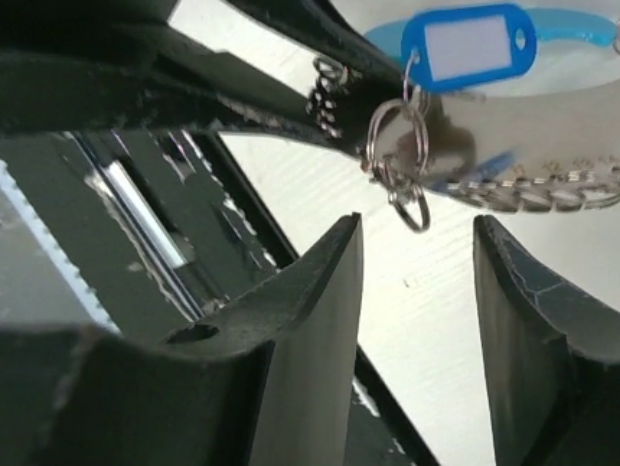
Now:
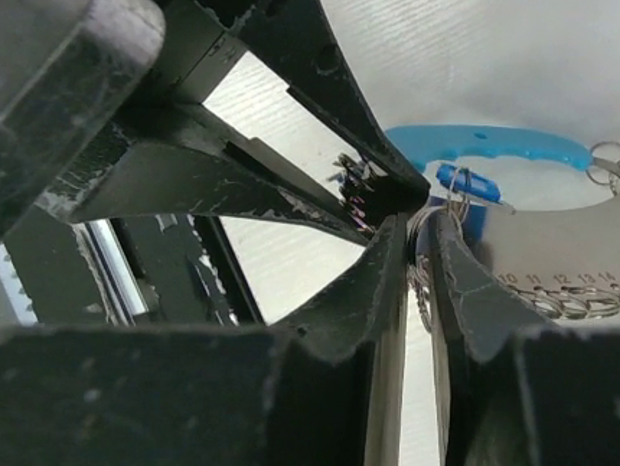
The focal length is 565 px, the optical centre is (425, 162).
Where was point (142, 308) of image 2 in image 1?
[180, 260]
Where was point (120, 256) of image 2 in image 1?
[149, 213]
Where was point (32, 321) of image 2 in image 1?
[83, 286]
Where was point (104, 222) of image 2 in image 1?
[124, 181]
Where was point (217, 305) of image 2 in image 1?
[250, 246]
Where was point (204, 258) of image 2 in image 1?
[228, 202]
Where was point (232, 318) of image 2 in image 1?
[267, 257]
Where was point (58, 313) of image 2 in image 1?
[104, 276]
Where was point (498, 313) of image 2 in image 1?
on the gripper
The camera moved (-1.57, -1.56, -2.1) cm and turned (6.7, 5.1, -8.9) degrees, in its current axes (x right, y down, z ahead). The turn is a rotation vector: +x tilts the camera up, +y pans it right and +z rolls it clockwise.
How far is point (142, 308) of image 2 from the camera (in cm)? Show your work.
Same point in image 1: (180, 260)
Lens distortion: small
With the camera's turn undone = (180, 260) rotated by (-6.7, -5.1, 8.9) degrees = (92, 289)
Parallax in x = 92 - 142 = -50 px
Pixels from centre = 92 - 425 = -333 px
Depth = (focal length * move right - pixels from centre * move ahead) / parallax = (565 * (-1.57) - (-333) * (-2.1)) / (-50) = (-887.05 - 699.3) / (-50) = -1586.35 / (-50) = 31.7 cm
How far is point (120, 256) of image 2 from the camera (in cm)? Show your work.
Same point in image 1: (149, 213)
Lens distortion: small
With the camera's turn undone = (149, 213) rotated by (-6.7, -5.1, 8.9) degrees = (69, 234)
Parallax in x = 69 - 120 = -51 px
Pixels from centre = 69 - 425 = -356 px
Depth = (focal length * move right - pixels from centre * move ahead) / parallax = (565 * (-1.57) - (-356) * (-2.1)) / (-51) = (-887.05 - 747.6) / (-51) = -1634.65 / (-51) = 32.1 cm
